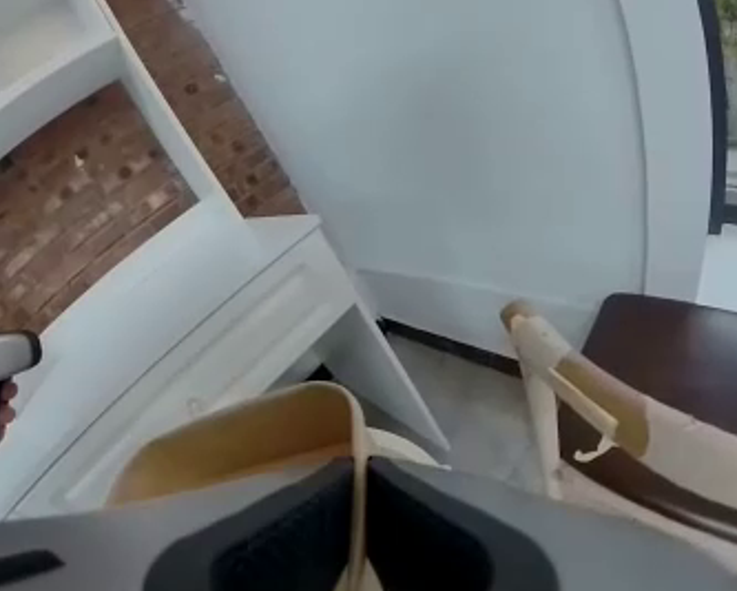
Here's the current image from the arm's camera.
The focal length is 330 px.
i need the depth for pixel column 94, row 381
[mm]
About 422mm.

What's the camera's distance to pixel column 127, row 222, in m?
Estimated at 0.856m.

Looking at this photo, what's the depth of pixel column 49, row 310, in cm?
Somewhere near 74.3cm.

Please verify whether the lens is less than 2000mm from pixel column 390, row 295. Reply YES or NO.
YES

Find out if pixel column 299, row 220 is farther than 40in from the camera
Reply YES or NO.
NO

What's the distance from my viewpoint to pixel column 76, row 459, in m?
Its depth is about 0.324m.

